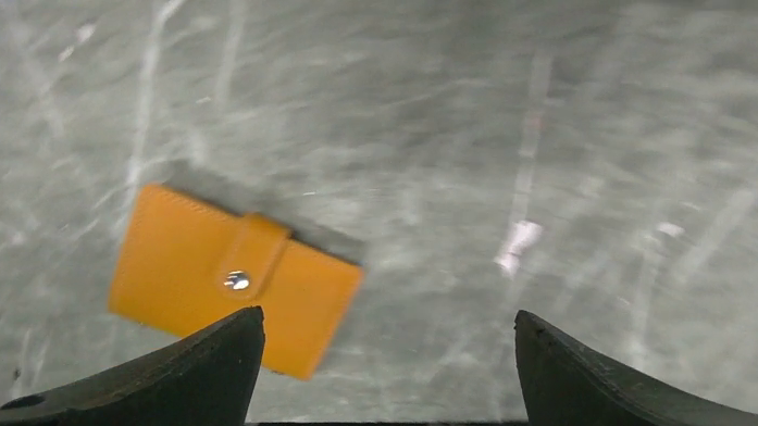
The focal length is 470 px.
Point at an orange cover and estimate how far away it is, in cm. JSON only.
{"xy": [191, 243], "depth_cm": 21.2}
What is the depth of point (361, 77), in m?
0.206
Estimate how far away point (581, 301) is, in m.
0.264
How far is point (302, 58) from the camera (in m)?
0.201
